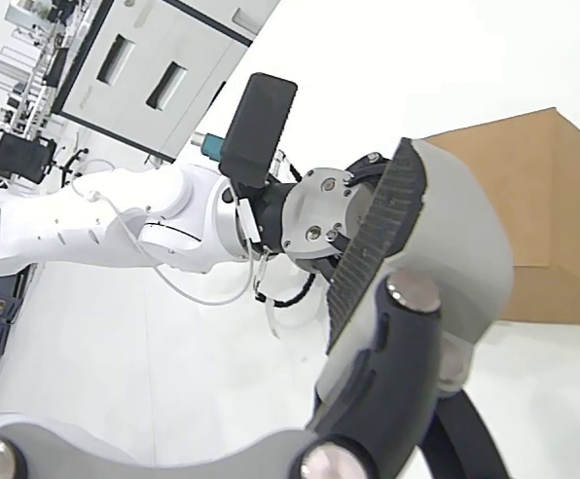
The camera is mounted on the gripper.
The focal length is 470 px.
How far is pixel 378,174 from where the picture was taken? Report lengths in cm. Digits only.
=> 33.7
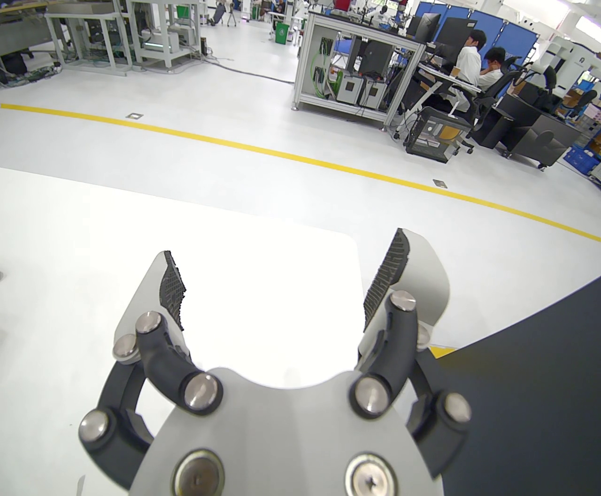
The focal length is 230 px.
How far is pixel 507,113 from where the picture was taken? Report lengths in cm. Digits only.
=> 274.6
